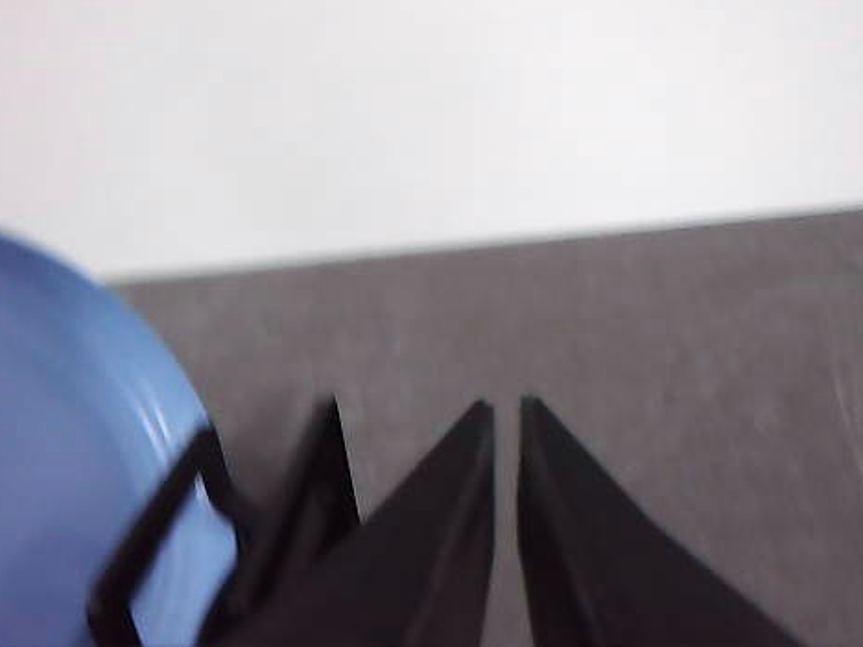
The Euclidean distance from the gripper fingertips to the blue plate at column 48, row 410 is 30 cm.
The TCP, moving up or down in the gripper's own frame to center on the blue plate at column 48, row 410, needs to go 12 cm down.
